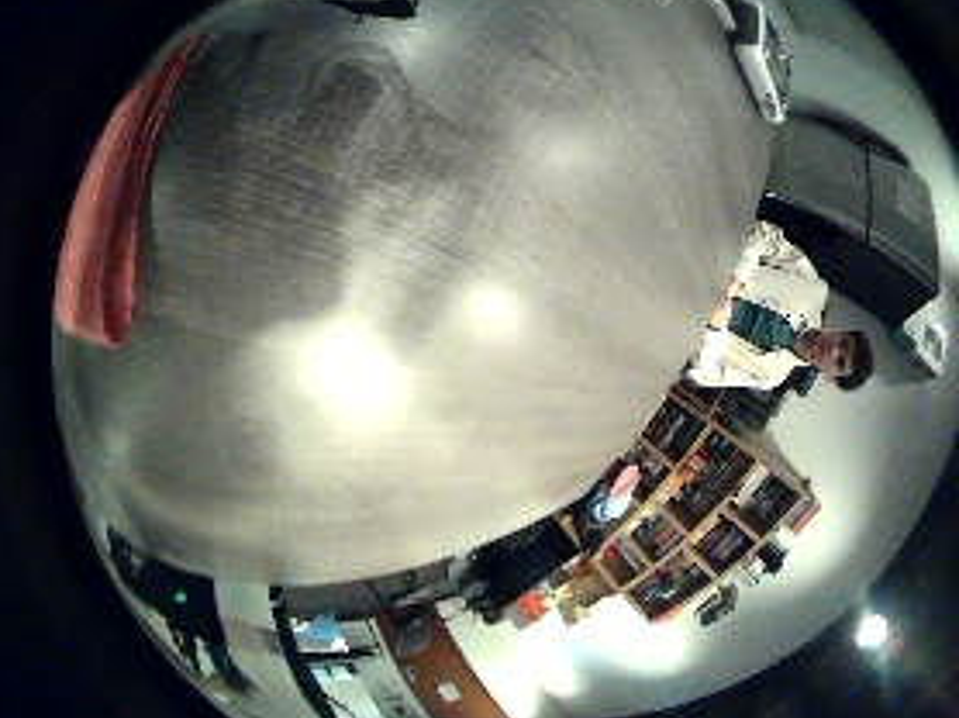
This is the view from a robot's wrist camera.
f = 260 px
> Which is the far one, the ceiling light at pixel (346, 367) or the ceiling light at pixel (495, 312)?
the ceiling light at pixel (495, 312)
